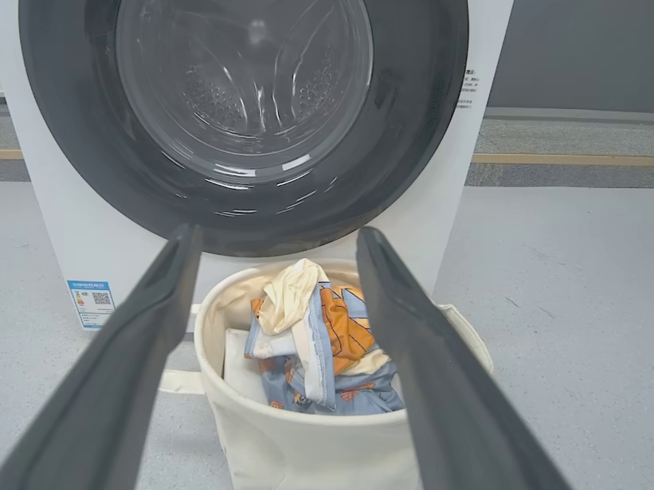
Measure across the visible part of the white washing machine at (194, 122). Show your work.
True span: about 63.2 cm
Edge pixels: (13, 122), (479, 122)
Apparent span = 479 - 13 = 466 px
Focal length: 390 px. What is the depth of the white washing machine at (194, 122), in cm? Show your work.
Distance from the camera = focal length * true span / apparent span = 390 * 63.2 / 466 = 52.9 cm
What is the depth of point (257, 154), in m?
0.575
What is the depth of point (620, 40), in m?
1.546
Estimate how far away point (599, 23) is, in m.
1.513
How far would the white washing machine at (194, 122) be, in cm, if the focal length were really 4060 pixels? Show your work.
Distance from the camera = focal length * true span / apparent span = 4060 * 63.2 / 466 = 550.6 cm
